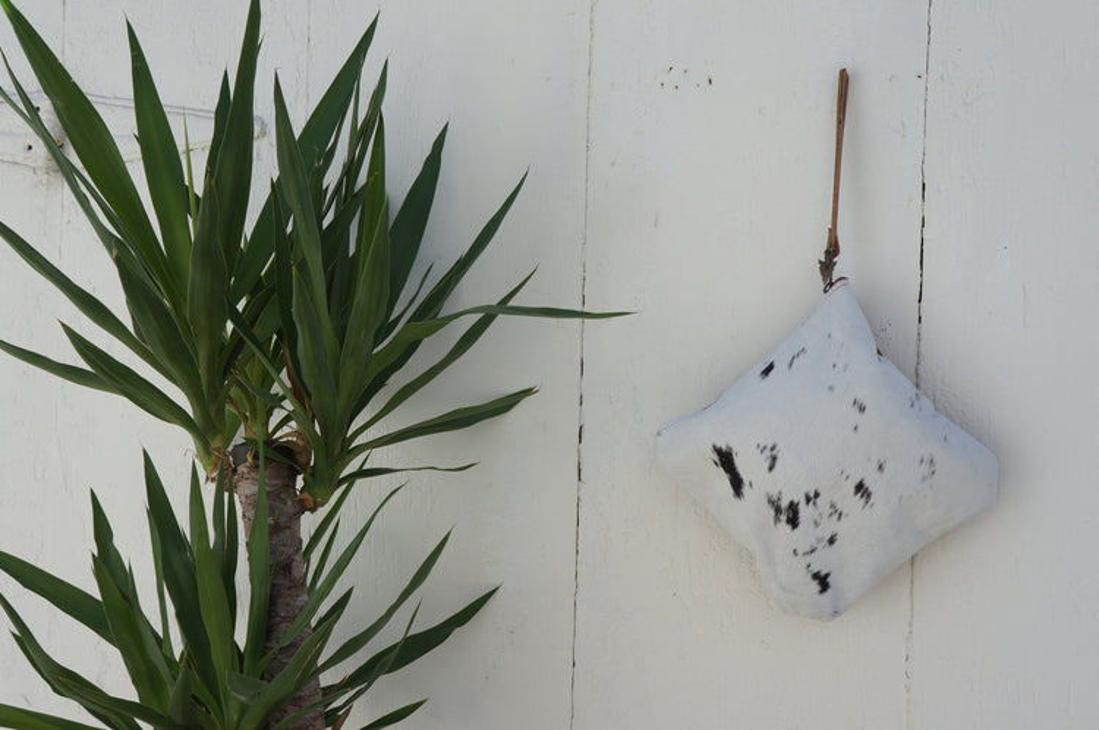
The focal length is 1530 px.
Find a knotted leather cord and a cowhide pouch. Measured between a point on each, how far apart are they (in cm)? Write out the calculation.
Knotted leather cord: pixel (835, 189), depth ~ 131.1 cm
Cowhide pouch: pixel (827, 462), depth ~ 124.9 cm
Gap in the image plane ~ 23.0 cm
Depth gap = 131.1 - 124.9 = 6.2 cm
Straight-line distance = sqrt(gap in the image plane**2 + depth gap**2) = sqrt(23.0**2 + 6.2**2) = 23.8 cm
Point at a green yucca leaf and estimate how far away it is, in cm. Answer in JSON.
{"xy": [302, 225], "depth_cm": 121.3}
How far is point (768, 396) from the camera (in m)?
1.273
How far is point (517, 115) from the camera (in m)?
1.449
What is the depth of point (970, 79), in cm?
129.8
